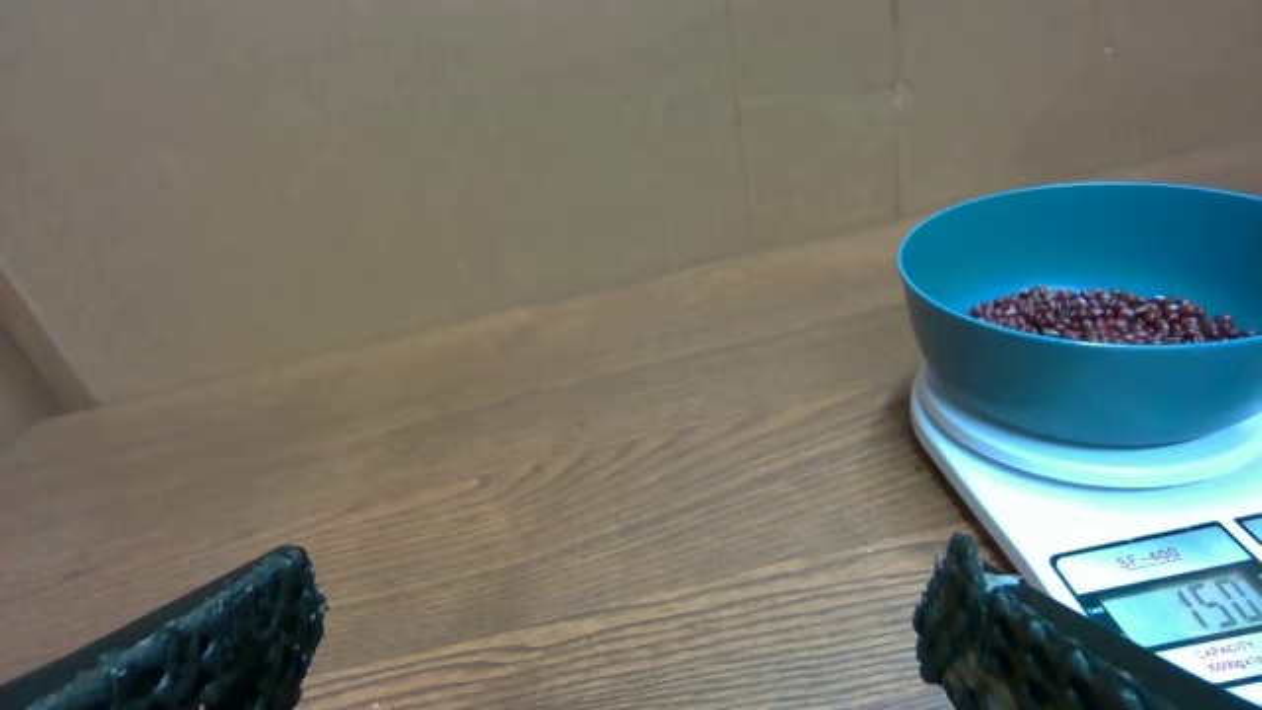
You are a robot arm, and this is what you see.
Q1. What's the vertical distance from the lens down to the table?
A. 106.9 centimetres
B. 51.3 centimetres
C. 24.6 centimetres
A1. C.

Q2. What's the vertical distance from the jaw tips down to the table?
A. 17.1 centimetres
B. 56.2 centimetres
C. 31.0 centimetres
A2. A.

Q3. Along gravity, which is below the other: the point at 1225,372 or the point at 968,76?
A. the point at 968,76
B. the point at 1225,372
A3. B.

